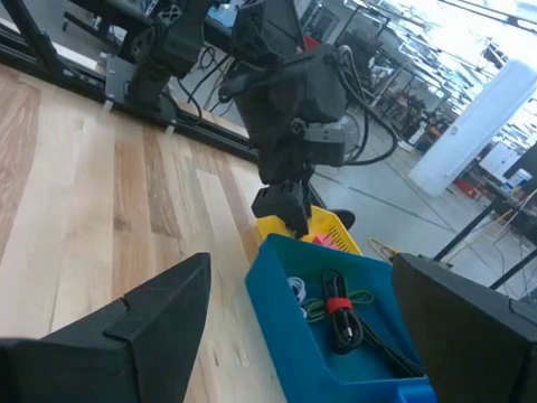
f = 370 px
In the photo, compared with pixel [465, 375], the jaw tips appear higher.
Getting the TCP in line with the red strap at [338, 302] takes 8 cm to the right and 22 cm down.
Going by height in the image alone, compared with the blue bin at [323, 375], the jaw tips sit higher.
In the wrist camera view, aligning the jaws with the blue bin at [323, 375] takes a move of 4 cm to the right and 19 cm down.
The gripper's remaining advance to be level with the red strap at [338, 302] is 29 cm.
